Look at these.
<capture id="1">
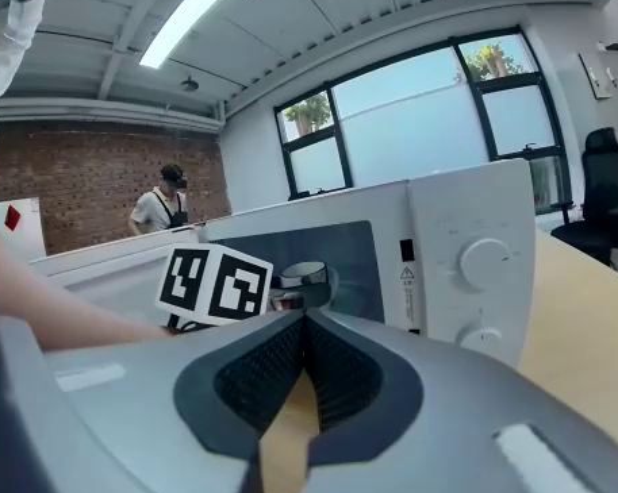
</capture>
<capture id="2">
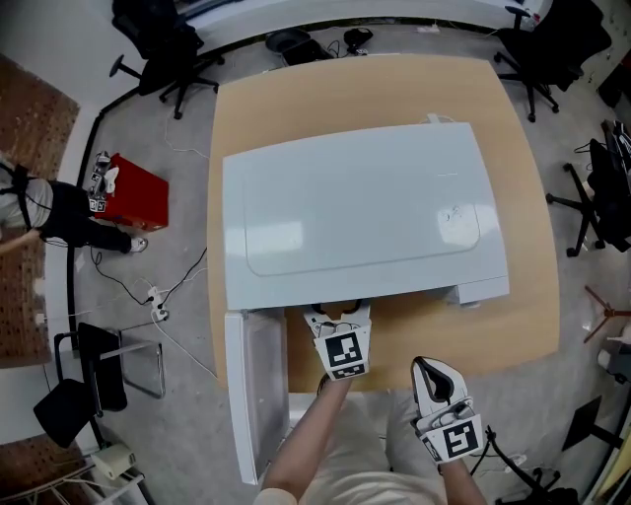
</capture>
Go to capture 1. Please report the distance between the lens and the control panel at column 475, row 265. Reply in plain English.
The control panel at column 475, row 265 appears at a camera distance of 0.13 metres.
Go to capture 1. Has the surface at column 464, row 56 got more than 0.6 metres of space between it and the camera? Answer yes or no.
Yes
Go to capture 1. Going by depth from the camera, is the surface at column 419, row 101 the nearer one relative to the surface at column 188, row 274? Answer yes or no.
No
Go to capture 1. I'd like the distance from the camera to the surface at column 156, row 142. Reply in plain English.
The z-distance from the camera to the surface at column 156, row 142 is 2.20 metres.
